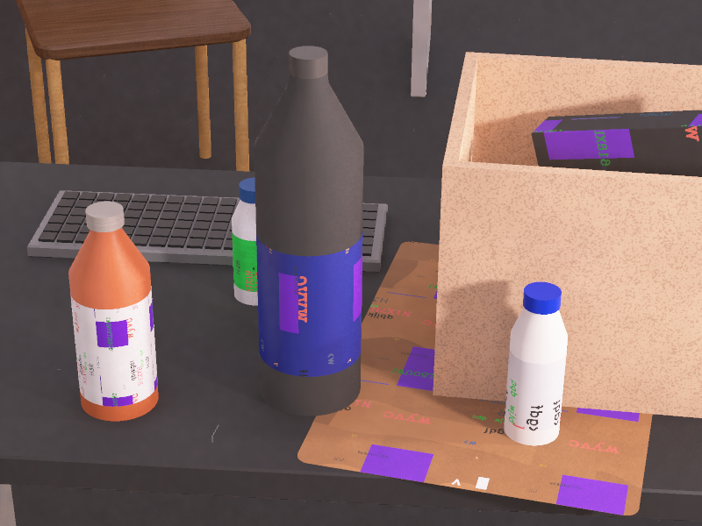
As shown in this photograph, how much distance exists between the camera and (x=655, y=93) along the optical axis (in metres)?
1.38

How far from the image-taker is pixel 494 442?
48.06 inches

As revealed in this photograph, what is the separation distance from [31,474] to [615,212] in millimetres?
520

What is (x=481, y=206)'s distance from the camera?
3.895ft

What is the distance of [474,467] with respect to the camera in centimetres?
119.0

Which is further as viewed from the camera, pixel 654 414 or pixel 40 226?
pixel 40 226

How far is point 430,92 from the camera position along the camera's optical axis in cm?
390.6

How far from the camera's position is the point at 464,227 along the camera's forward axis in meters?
1.20

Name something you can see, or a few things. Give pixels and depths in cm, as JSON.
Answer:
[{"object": "bottle", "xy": [309, 245], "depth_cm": 117.2}]

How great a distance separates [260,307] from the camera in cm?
123.3

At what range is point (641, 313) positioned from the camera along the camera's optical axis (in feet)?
3.98

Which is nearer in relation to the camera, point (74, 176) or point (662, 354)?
point (662, 354)

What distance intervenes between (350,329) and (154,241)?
0.34 metres

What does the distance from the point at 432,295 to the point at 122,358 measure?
1.143 feet

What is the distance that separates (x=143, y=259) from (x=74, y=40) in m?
1.80

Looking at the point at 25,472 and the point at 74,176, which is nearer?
the point at 25,472

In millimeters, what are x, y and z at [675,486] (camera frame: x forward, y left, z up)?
(1171, -258, -178)

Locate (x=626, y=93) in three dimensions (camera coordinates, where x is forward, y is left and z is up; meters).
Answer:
(1.386, -0.259, 0.160)
